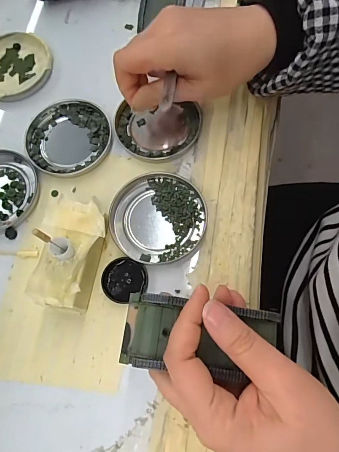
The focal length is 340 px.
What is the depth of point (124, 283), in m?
0.266
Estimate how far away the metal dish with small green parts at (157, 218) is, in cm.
28.3
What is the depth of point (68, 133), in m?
0.312
